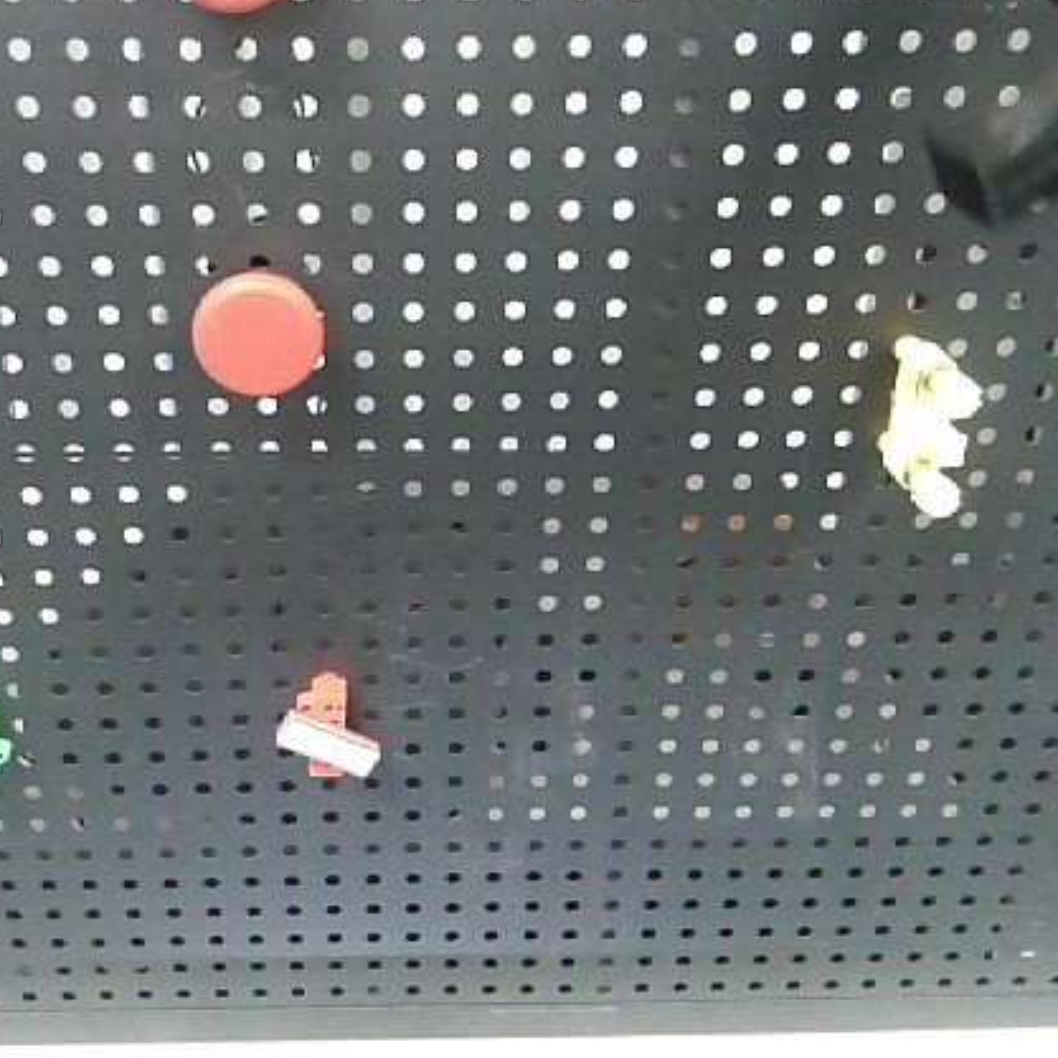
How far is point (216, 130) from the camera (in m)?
0.363
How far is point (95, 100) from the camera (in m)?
0.358
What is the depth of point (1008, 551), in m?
0.436
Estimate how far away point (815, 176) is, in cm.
37.7
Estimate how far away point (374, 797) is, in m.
0.475
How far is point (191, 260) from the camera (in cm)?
37.9
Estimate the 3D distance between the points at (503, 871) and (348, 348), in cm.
22.8
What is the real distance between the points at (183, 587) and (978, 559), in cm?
27.7
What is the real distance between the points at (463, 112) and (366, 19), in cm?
3.8
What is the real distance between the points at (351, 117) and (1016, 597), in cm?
28.5
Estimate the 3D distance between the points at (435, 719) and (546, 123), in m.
0.217
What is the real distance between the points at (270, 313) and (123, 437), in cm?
7.5
